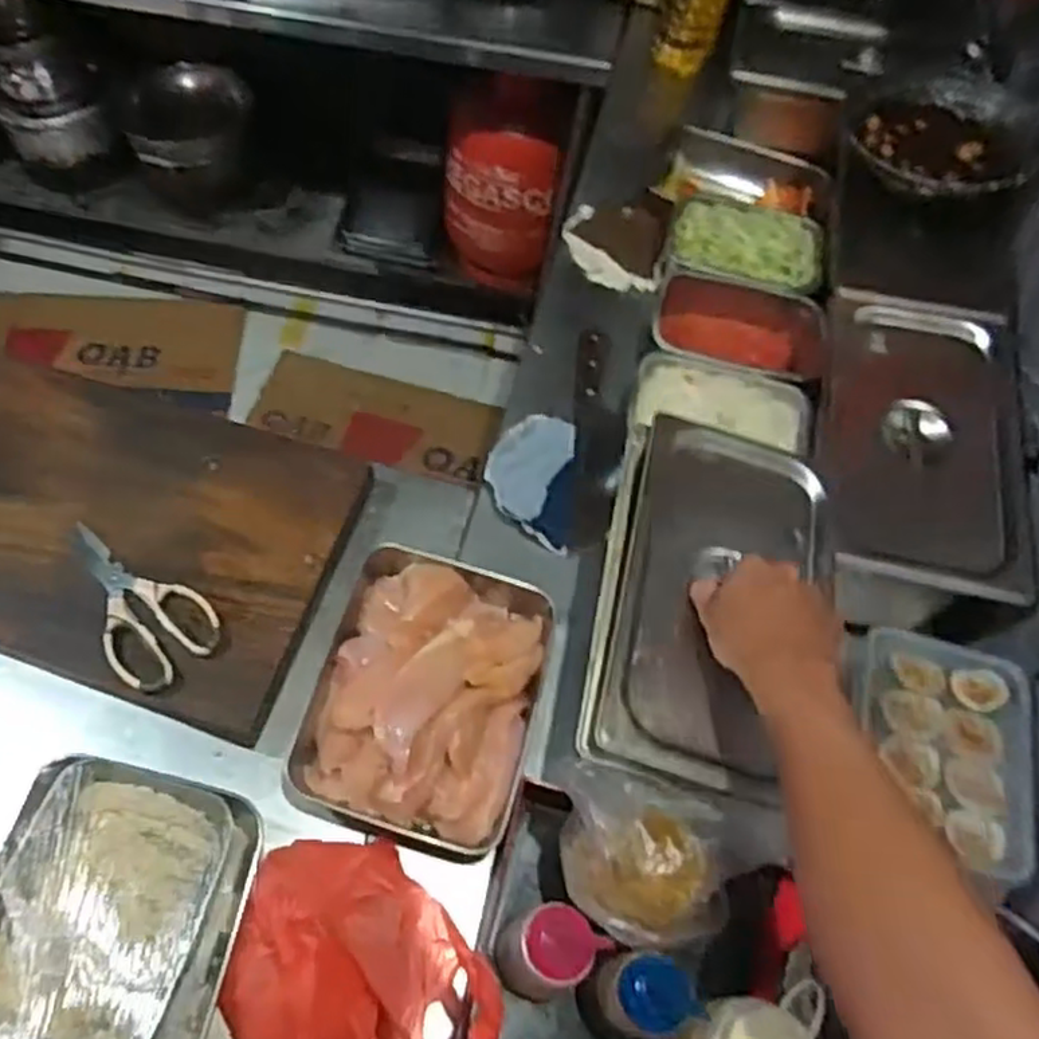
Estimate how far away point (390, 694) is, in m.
0.750
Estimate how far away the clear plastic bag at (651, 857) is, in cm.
62.2
